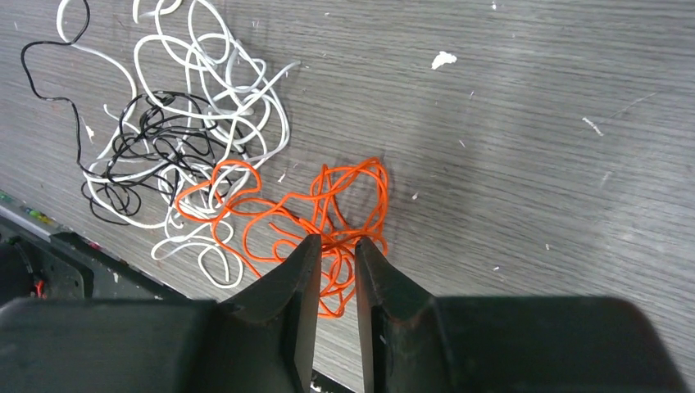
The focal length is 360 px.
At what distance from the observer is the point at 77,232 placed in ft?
1.058

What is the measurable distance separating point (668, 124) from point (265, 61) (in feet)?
0.594

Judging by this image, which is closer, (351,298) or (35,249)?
(351,298)

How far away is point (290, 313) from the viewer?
76 mm

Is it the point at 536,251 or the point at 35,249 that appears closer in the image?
the point at 536,251

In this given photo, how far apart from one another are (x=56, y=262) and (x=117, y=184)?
0.444 feet

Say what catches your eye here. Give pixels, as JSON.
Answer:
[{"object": "orange cord", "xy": [329, 196]}]

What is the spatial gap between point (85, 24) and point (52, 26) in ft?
0.152

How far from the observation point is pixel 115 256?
0.312 meters

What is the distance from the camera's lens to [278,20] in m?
0.187

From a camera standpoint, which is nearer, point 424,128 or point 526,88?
point 526,88

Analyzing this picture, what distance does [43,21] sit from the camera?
28.3 cm

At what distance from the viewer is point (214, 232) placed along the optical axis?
224mm

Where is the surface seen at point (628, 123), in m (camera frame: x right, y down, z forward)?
(0.106, -0.029, 0.130)

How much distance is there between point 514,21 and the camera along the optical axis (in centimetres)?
14.0

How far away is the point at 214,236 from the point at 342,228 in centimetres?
8.8

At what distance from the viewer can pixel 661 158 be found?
0.128 metres

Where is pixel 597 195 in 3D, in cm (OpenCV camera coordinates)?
(10.0, -0.2, 13.9)
